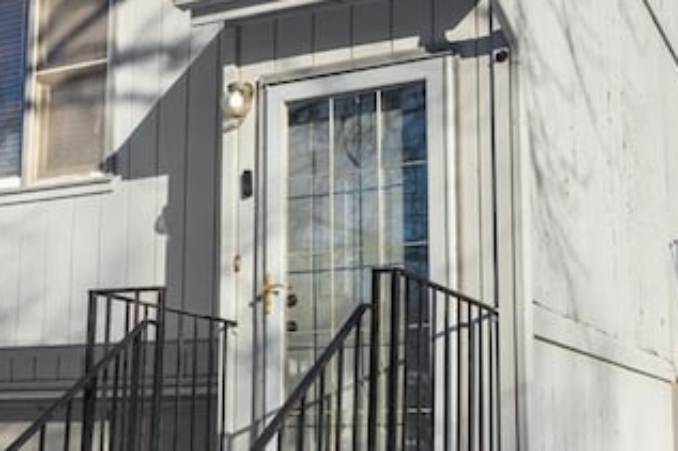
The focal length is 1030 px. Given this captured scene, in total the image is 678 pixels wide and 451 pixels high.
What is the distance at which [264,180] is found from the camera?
472 cm

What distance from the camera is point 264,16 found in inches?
184

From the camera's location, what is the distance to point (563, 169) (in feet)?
16.6

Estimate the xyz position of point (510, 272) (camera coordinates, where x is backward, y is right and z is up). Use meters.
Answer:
(-4.23, 0.70, -0.19)

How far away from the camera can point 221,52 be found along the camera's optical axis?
5.06 meters

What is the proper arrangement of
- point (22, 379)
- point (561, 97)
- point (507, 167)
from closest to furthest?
point (507, 167)
point (561, 97)
point (22, 379)

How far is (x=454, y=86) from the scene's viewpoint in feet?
14.6

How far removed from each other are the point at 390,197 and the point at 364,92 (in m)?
0.49

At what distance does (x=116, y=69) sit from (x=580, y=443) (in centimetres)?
320

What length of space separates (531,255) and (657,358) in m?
3.05

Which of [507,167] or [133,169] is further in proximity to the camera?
[133,169]

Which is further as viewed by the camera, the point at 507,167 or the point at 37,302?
the point at 37,302

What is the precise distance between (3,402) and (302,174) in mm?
2990

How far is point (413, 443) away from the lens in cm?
428

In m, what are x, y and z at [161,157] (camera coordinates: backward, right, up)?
(-5.55, -0.96, 0.37)

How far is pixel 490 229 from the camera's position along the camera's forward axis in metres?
4.29

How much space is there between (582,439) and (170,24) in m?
3.09

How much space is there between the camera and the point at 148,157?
5584 mm

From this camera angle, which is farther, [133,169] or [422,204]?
[133,169]

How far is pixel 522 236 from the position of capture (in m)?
4.25

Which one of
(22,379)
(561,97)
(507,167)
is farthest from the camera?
(22,379)

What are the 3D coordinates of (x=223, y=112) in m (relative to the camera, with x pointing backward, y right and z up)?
(-4.90, -0.55, 0.53)

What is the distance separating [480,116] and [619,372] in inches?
87.5
